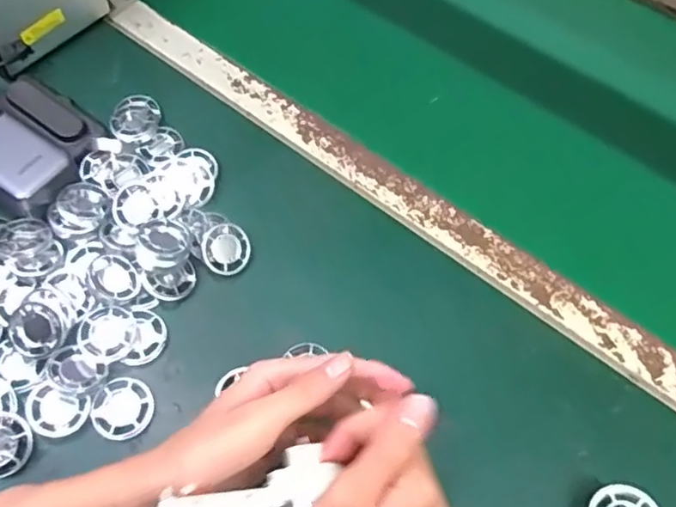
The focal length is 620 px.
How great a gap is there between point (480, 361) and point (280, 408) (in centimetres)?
19.6

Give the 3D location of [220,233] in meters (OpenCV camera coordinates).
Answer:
(-0.090, -0.016, 0.462)

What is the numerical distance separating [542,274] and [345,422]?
252mm

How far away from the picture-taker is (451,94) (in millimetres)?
597

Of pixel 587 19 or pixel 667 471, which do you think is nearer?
pixel 667 471

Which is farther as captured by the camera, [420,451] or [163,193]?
[163,193]

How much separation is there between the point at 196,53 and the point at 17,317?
11.76 inches

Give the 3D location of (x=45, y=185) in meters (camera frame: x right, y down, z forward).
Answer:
(-0.217, -0.051, 0.440)

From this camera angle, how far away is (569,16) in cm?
73.4

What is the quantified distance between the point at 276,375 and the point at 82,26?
1.351 feet

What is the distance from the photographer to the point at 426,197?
0.532 m

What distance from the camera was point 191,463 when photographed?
31.1 cm

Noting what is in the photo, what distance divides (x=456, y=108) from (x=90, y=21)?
36.3 cm

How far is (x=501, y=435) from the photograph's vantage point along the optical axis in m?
0.438

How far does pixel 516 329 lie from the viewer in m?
0.482

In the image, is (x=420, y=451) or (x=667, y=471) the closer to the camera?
(x=420, y=451)

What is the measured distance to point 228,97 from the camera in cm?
55.5

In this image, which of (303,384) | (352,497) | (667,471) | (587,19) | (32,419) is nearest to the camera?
(352,497)

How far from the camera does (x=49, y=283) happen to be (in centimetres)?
42.1

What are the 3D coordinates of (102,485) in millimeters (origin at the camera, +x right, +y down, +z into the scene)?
(-123, 120, 322)

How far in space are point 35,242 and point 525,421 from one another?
370 mm

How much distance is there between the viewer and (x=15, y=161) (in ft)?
1.422

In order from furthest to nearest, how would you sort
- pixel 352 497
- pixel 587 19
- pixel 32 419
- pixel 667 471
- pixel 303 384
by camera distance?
pixel 587 19, pixel 667 471, pixel 32 419, pixel 303 384, pixel 352 497
